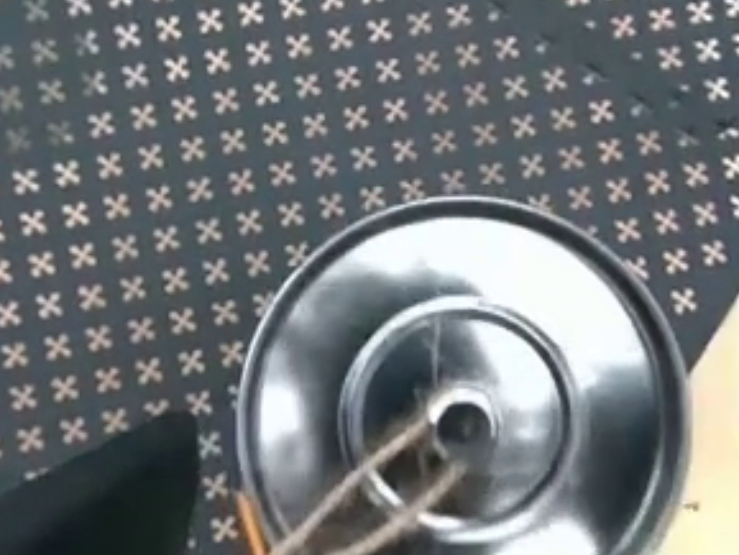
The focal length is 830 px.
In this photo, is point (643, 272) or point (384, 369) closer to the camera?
point (384, 369)

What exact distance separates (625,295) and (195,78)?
0.144m

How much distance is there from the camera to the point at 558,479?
13.4cm

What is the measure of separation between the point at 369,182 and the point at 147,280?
6.6 cm

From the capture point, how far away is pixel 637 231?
230 mm

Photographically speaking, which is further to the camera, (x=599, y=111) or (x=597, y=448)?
(x=599, y=111)

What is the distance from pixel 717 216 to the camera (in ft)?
0.751

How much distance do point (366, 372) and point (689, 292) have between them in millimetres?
129

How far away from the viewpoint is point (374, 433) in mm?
136

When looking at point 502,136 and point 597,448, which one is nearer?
point 597,448

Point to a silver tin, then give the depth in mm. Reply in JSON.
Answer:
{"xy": [458, 420], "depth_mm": 135}

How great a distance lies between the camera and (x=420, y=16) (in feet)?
0.774

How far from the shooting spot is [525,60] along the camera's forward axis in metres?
0.234

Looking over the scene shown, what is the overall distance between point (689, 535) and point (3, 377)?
0.284 metres

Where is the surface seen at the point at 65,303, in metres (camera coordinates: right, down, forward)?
(-0.081, 0.007, 0.228)

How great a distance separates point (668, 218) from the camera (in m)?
0.230

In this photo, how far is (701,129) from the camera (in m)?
0.231

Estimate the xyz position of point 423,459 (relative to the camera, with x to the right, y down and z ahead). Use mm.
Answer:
(9, 29, 132)
